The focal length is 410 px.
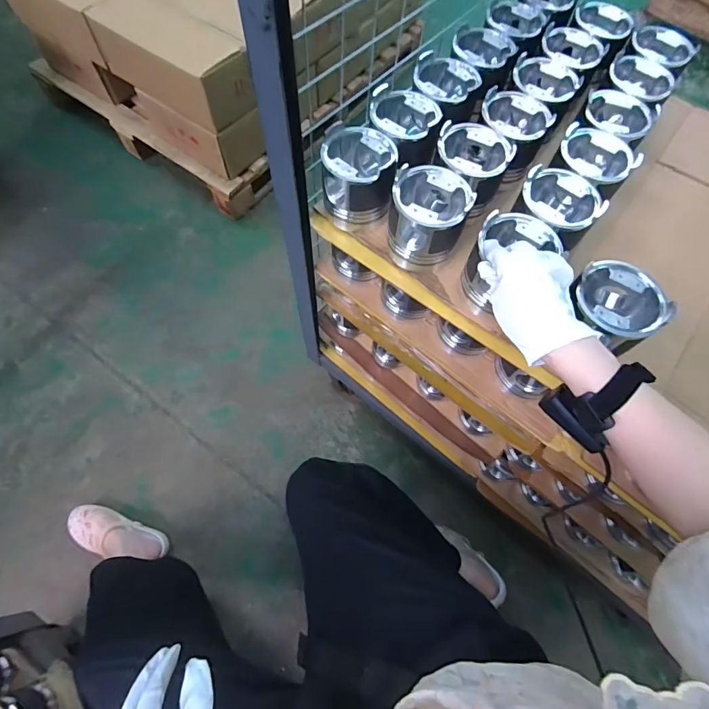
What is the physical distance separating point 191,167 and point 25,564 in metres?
1.17

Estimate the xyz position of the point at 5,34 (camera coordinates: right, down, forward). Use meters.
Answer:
(-1.534, -1.409, 1.805)

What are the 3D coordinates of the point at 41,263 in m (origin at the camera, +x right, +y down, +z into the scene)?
(-0.994, -0.290, 1.323)

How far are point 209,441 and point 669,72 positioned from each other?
1.21 metres

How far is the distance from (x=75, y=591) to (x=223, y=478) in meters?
0.38

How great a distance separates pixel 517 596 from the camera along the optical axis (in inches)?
38.93

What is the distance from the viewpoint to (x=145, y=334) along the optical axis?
1275mm

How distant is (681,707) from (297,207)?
0.56 metres

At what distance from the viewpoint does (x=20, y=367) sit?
1.20 m

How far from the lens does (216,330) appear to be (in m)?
1.29

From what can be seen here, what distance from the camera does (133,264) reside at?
133.7cm

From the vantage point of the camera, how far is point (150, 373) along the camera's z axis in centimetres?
122.7

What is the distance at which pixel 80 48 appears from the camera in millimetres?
1264

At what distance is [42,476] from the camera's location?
1.07 m

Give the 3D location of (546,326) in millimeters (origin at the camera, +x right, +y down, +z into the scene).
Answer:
(189, -28, 406)

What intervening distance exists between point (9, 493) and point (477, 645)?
3.809 feet

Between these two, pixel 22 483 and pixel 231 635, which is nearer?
pixel 231 635

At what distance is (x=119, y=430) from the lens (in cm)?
114.9

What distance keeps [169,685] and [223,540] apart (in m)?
0.67

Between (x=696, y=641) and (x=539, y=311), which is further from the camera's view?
(x=539, y=311)

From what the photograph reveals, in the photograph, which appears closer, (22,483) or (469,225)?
(469,225)

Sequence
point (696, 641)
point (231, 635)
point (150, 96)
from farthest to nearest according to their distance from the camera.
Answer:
point (150, 96) → point (231, 635) → point (696, 641)

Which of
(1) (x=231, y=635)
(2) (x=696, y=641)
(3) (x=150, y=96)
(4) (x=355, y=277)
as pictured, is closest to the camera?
(2) (x=696, y=641)
